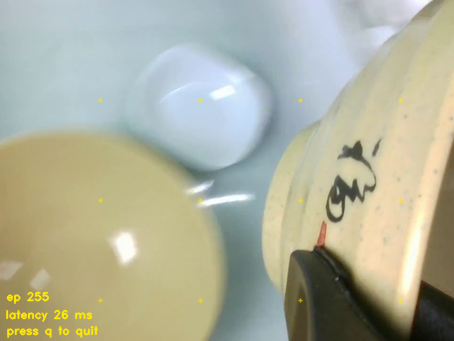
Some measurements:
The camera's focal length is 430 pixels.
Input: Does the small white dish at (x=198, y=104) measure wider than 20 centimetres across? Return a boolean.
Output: false
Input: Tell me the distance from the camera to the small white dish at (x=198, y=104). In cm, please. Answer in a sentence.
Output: The estimated depth of the small white dish at (x=198, y=104) from the camera is 45.7 centimetres.
